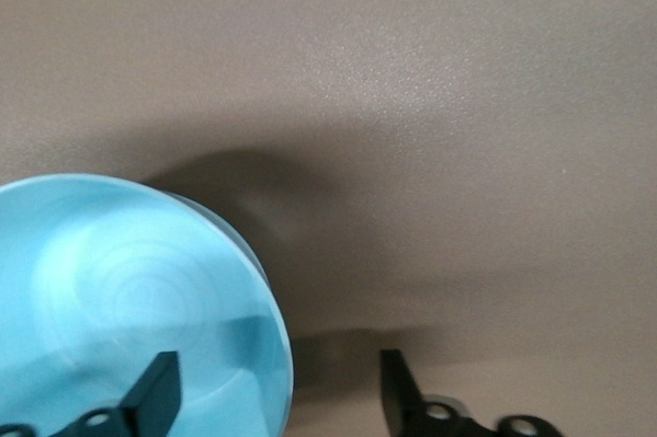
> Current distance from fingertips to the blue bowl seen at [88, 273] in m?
approx 0.085 m
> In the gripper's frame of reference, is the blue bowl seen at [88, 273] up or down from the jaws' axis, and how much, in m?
0.036 m up
